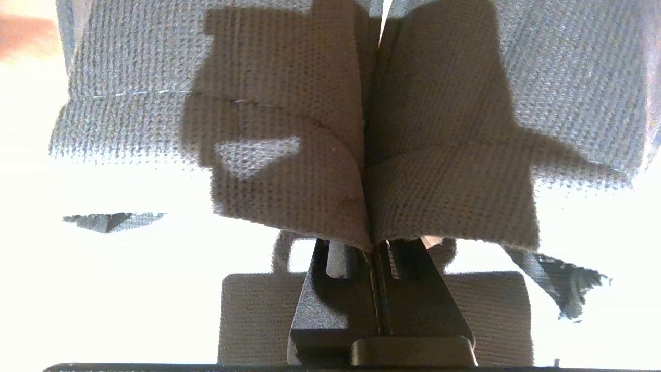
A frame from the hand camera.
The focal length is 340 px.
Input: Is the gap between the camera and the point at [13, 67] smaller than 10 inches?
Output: No.
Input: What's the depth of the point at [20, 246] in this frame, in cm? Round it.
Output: About 41 centimetres.
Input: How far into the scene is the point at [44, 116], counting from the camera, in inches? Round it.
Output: About 15 inches.
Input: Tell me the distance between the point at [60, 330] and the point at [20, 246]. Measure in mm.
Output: About 114 millimetres.
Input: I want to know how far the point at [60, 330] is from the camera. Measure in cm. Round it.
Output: About 42 centimetres.
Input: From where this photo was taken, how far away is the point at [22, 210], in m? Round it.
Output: About 0.40 metres.
